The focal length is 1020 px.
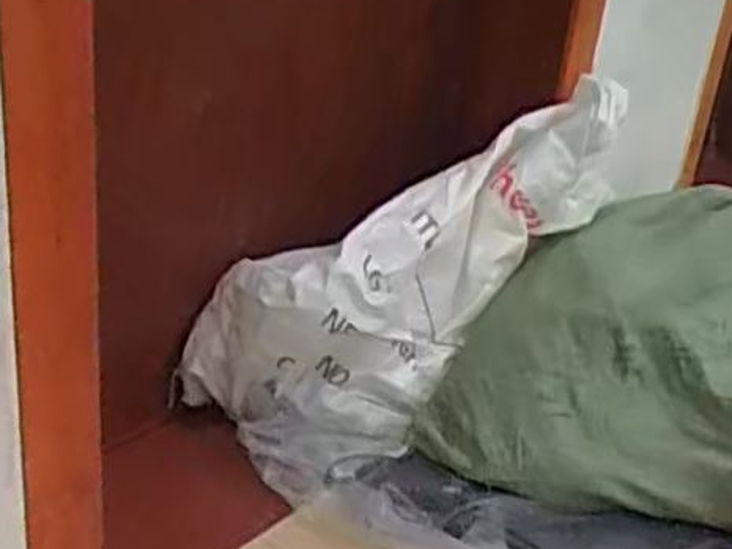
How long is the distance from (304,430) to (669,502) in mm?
458

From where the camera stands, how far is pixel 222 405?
1.396 meters

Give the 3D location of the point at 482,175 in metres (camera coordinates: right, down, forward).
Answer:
(0.150, -0.127, 1.311)

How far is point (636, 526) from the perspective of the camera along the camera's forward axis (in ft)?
3.765

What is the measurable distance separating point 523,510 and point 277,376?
14.38 inches

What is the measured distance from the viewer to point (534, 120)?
4.294 feet

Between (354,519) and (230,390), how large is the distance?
10.29 inches

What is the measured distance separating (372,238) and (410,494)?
315 millimetres

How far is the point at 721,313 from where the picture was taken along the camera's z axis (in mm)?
1189

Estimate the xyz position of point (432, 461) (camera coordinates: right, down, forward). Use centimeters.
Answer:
(8.1, 23.1, 125.6)

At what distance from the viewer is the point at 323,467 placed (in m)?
1.297

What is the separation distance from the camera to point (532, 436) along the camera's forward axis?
1.229m

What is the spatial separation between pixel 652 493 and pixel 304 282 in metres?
0.490

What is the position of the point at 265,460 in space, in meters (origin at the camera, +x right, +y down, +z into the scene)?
(-0.130, 0.240, 1.328)

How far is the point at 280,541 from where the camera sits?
1247 mm

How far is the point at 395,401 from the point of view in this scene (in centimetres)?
131.2

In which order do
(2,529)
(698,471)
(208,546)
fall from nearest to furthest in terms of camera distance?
(2,529), (698,471), (208,546)

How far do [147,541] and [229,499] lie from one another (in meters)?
0.113

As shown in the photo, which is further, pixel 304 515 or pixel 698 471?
pixel 304 515

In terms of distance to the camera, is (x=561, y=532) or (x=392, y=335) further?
(x=392, y=335)

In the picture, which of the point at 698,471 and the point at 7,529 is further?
the point at 698,471

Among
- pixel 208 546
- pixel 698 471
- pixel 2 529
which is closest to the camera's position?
pixel 2 529

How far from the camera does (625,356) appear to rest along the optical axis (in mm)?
1197
